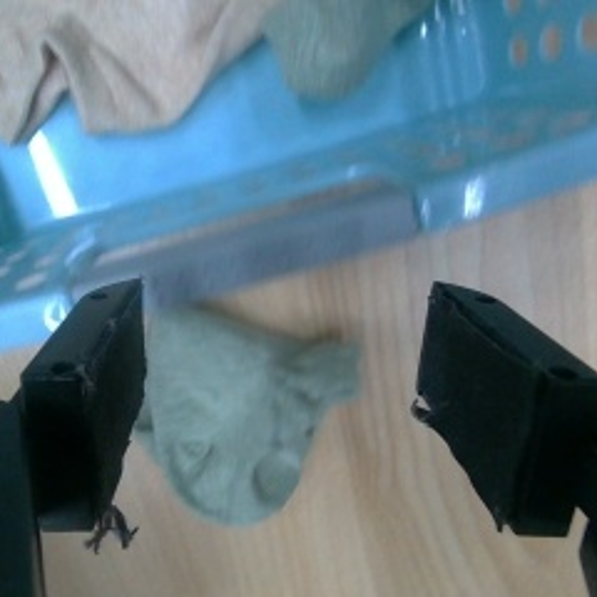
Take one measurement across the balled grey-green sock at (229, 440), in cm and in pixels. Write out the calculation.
Actual size ≈ 7.7 cm
Edges: (210, 519), (258, 323)
Apparent size = sqrt((258 - 210)^2 + (519 - 323)^2) = 202 px
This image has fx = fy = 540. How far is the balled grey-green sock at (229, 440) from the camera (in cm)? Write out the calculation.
Distance from the camera = focal length * actual size / apparent size = 540 * 7.7 / 202 = 20.6 cm
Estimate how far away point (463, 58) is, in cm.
18.2
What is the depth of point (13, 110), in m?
0.174
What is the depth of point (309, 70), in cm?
17.5
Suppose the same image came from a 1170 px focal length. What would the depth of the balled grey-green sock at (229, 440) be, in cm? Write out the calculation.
Distance from the camera = focal length * actual size / apparent size = 1170 * 7.7 / 202 = 44.6 cm
